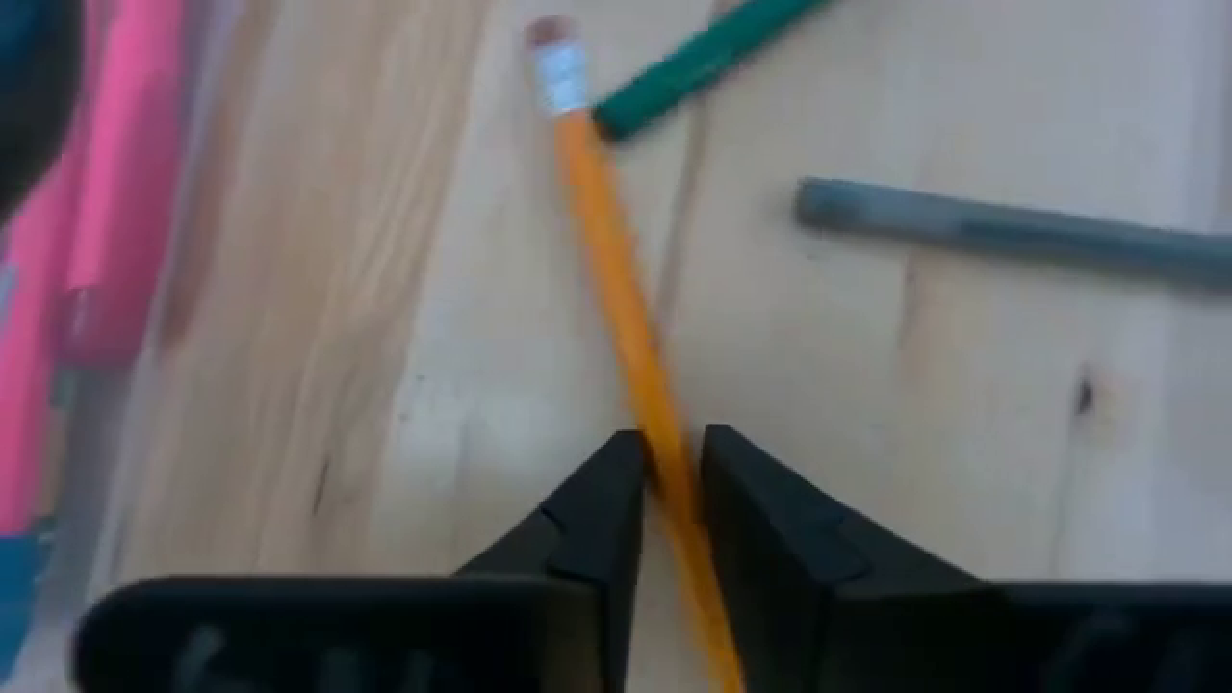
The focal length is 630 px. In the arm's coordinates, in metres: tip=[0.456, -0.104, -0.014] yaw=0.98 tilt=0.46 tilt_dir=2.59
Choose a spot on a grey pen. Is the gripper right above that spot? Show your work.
Grey pen: pixel (1011, 228)
Going straight down, the gripper lands at: (678, 461)
Gap right in the image ≈ 0.053 m
Gap up in the image ≈ 0.036 m
Image right, in the arm's axes = (cos(yaw), sin(yaw)) = (cos(0.98), sin(0.98)) = (0.557, 0.830)
Image up, in the arm's axes = (-sin(yaw), cos(yaw)) = (-0.830, 0.557)
Move = gap right × image right + gap up × image up = 0.053 × (0.557, 0.830) + 0.036 × (-0.830, 0.557) = (0.000, 0.064) m
Goal = tip + move = (0.456, -0.104) + (0.000, 0.064) = (0.456, -0.040) m
Distance to move = √(0.000² + 0.064²) = 0.064 m
Lined up (within 0.02 m)? 0.064 ≥ 0.02, so no
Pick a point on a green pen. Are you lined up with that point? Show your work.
Green pen: pixel (703, 62)
Going straight down, the gripper lands at: (678, 461)
Gap right in the image ≈ 0.004 m
Gap up in the image ≈ 0.064 m
Image right, in the arm's axes = (cos(yaw), sin(yaw)) = (cos(0.98), sin(0.98)) = (0.557, 0.830)
Image up, in the arm's axes = (-sin(yaw), cos(yaw)) = (-0.830, 0.557)
Move = gap right × image right + gap up × image up = 0.004 × (0.557, 0.830) + 0.064 × (-0.830, 0.557) = (-0.051, 0.039) m
Goal = tip + move = (0.456, -0.104) + (-0.051, 0.039) = (0.405, -0.065) m
Distance to move = √((-0.051)² + 0.039²) = 0.064 m
Lined up (within 0.02 m)? 0.064 ≥ 0.02, so no
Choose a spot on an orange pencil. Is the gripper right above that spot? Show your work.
Orange pencil: pixel (615, 251)
Going straight down, the gripper lands at: (678, 461)
Gap right in the image ≈ -0.010 m
Gap up in the image ≈ 0.033 m
Image right, in the arm's axes = (cos(yaw), sin(yaw)) = (cos(0.98), sin(0.98)) = (0.557, 0.830)
Image up, in the arm's axes = (-sin(yaw), cos(yaw)) = (-0.830, 0.557)
Move = gap right × image right + gap up × image up = -0.010 × (0.557, 0.830) + 0.033 × (-0.830, 0.557) = (-0.033, 0.010) m
Goal = tip + move = (0.456, -0.104) + (-0.033, 0.010) = (0.423, -0.094) m
Distance to move = √((-0.033)² + 0.010²) = 0.034 m
Lined up (within 0.02 m)? 0.034 ≥ 0.02, so no
